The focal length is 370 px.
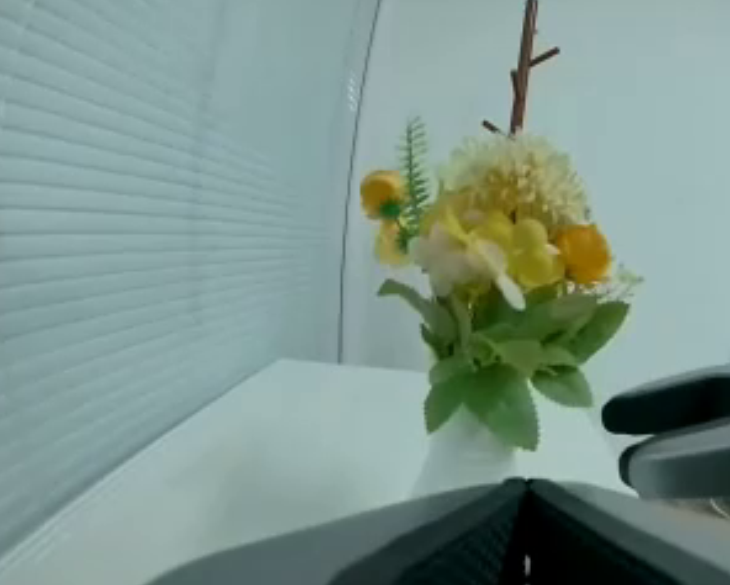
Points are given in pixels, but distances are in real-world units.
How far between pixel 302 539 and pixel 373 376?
681mm

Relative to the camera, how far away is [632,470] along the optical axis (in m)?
0.13

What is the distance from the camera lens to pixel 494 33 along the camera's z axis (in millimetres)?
1102

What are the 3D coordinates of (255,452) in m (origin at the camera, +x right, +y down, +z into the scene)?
(-0.146, 0.197, 0.477)

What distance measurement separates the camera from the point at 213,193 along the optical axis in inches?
24.13

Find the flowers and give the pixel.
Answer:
[499, 243]

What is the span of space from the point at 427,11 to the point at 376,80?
35.9 cm

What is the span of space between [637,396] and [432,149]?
3.857 ft

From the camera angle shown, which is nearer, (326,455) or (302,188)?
(326,455)

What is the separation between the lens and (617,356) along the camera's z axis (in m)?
1.13

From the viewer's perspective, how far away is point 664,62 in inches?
36.30

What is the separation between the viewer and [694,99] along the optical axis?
902mm

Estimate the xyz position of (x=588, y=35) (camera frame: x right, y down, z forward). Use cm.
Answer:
(70.8, -94.6, 100.4)

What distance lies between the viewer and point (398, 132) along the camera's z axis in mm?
1239

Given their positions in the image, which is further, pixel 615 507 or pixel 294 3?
pixel 294 3

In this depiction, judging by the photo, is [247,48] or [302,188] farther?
[302,188]

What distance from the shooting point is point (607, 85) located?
1.01 m

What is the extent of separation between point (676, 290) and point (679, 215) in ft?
0.93
